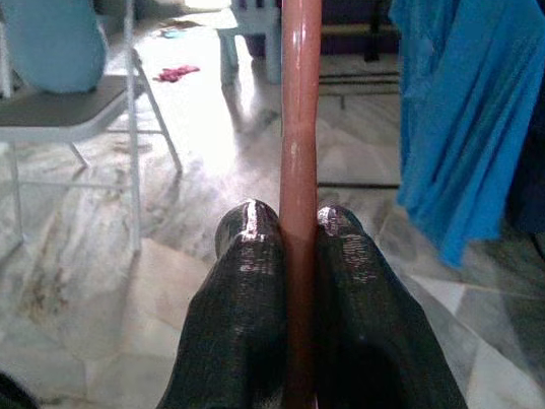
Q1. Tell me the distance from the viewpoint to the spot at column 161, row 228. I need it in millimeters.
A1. Approx. 1252 mm

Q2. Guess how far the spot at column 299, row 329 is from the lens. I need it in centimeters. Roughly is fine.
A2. Approx. 7 cm

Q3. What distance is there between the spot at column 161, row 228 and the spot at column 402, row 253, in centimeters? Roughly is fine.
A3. Approx. 71 cm

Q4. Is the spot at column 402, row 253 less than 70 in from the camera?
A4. Yes

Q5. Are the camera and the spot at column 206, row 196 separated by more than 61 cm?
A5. Yes

